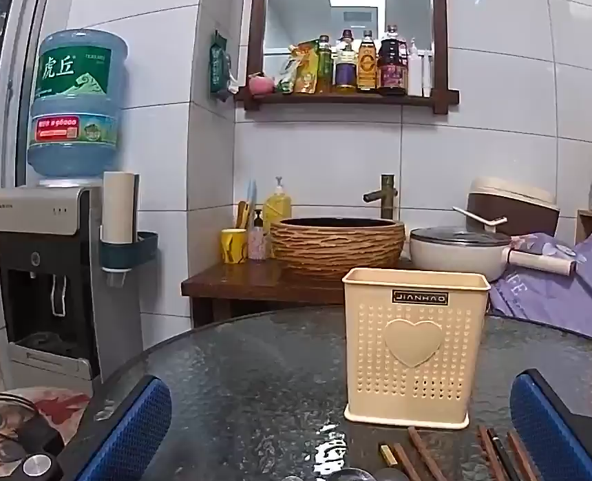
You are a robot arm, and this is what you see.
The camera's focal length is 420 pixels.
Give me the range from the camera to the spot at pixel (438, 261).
101.4 centimetres.

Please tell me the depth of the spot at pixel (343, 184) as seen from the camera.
145.0 centimetres.

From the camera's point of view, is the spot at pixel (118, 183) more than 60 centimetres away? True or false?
True.

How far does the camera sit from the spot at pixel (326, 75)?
134.7 centimetres.

